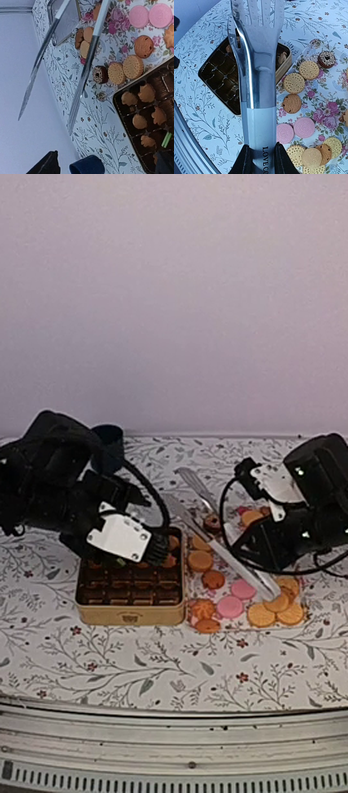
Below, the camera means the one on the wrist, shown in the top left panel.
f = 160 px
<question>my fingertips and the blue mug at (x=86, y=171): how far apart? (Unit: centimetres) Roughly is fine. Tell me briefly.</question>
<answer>Roughly 40 cm.</answer>
